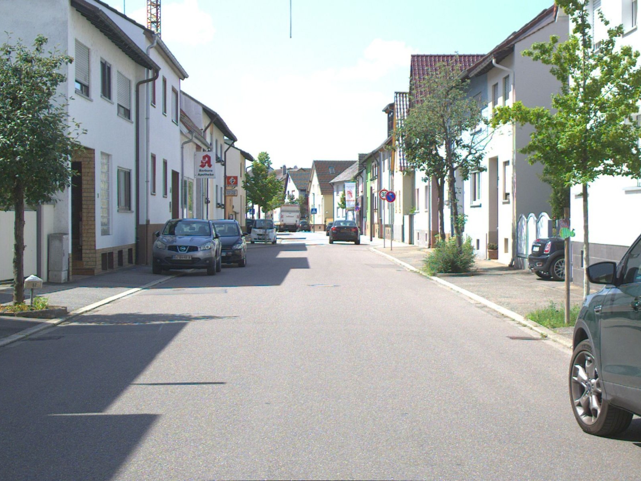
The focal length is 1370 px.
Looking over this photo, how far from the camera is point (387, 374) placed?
1382cm

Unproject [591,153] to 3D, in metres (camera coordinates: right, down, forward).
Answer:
(3.99, -1.27, 20.24)

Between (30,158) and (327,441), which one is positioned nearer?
(327,441)

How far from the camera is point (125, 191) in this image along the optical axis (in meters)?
39.2

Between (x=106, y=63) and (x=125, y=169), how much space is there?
4.23 metres

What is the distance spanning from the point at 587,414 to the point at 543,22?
138 feet

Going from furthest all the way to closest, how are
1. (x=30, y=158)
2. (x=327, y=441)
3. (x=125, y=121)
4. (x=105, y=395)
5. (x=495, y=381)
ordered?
(x=125, y=121) → (x=30, y=158) → (x=495, y=381) → (x=105, y=395) → (x=327, y=441)

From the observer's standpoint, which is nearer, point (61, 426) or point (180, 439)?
point (180, 439)

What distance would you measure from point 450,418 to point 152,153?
3410 centimetres

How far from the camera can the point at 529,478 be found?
8244 millimetres

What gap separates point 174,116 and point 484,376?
37.3 meters

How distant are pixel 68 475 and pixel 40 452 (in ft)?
2.77

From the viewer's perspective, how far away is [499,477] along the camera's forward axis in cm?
827

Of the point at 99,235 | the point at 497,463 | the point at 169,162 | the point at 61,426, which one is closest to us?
the point at 497,463

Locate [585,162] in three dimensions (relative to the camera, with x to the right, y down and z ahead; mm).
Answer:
(3882, -1133, 20138)

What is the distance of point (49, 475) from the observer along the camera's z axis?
8.34 meters

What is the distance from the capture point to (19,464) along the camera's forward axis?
8674 millimetres

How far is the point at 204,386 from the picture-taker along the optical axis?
12.8m

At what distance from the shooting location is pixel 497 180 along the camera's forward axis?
48.4 metres

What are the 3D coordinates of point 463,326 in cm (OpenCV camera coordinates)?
(213, 127, 2046)

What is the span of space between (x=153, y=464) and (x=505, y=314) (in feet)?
49.8

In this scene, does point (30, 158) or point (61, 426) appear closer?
point (61, 426)

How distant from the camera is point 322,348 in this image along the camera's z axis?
16367 mm
